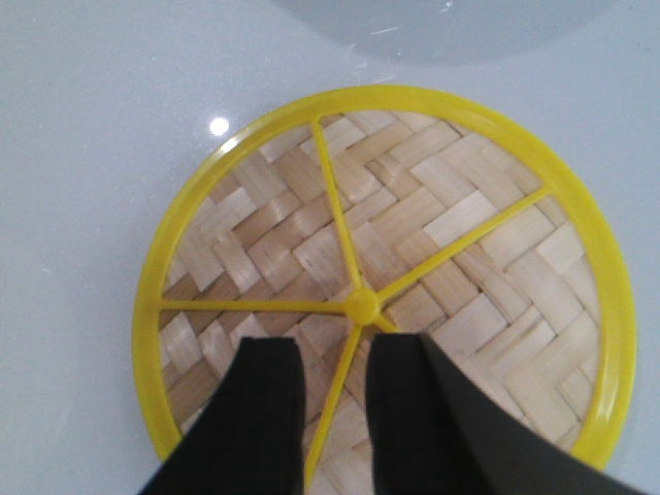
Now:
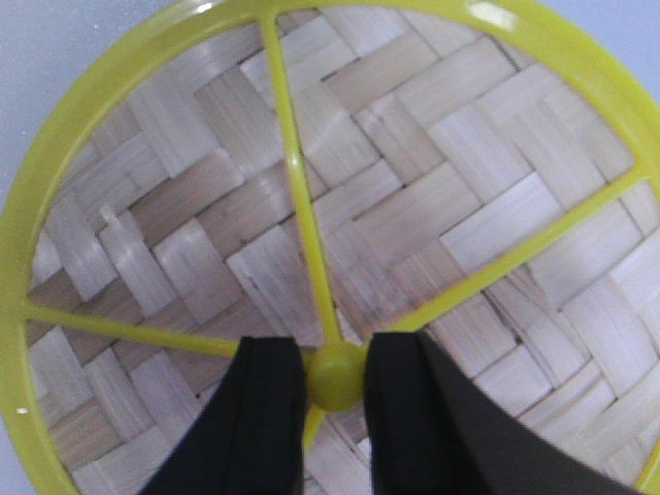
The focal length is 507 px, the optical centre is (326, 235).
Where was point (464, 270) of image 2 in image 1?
[439, 246]
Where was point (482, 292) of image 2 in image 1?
[451, 259]
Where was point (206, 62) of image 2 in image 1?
[279, 146]
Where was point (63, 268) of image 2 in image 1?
[188, 272]
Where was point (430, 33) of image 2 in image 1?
[408, 121]
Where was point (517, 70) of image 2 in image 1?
[461, 136]
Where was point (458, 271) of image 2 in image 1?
[435, 247]
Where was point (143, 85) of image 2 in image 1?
[242, 161]
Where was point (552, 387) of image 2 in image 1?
[507, 322]
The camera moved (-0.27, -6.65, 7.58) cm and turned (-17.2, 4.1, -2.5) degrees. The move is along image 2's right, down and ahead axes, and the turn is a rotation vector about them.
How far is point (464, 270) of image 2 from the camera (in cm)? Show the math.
In image 1: (439, 246)
Lens distortion: small
With the camera's turn undone = (439, 246) rotated by (17.2, -4.1, 2.5) degrees = (408, 95)
Disparity in y = 95 - 270 = -175 px
Pixels from centre = 95 - 235 = -140 px
Depth = (focal length * move down - pixels from centre * move ahead) / disparity = (507 * (-6.65) - (-140) * 7.58) / (-175) = (-3371.55 - (-1061.2)) / (-175) = -2310.35 / (-175) = 13.2 cm
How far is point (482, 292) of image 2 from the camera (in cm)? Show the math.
In image 1: (451, 259)
Lens distortion: small
With the camera's turn undone = (451, 259) rotated by (17.2, -4.1, 2.5) degrees = (418, 110)
Disparity in y = 110 - 292 = -182 px
Pixels from centre = 110 - 235 = -125 px
Depth = (focal length * move down - pixels from centre * move ahead) / disparity = (507 * (-6.65) - (-125) * 7.58) / (-182) = (-3371.55 - (-947.5)) / (-182) = -2424.05 / (-182) = 13.3 cm
